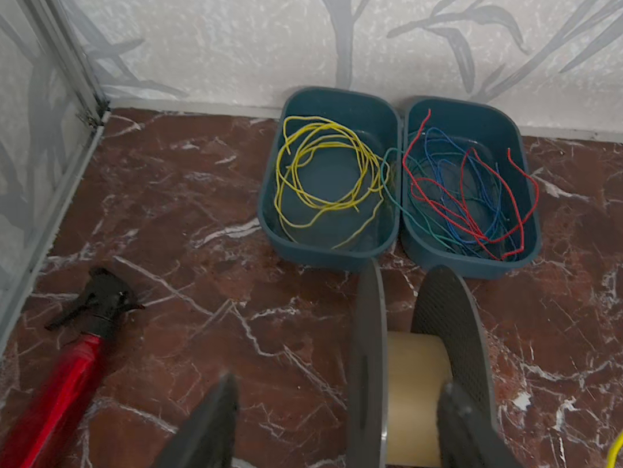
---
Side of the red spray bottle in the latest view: left.
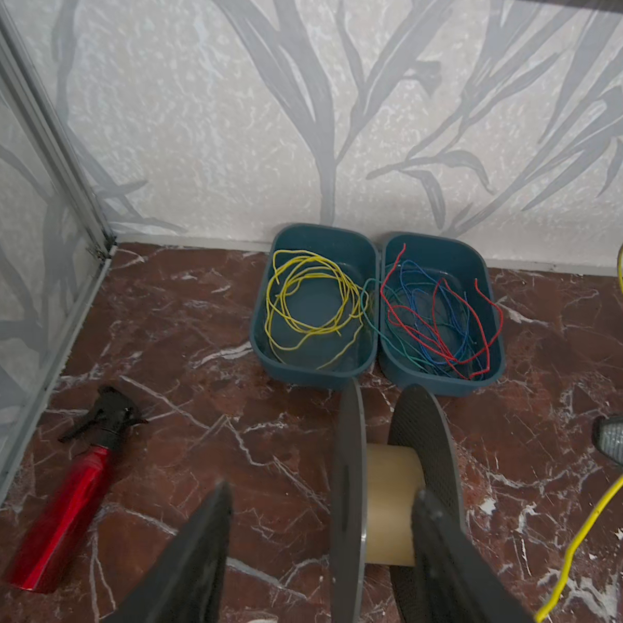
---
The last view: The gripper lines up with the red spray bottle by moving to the left.
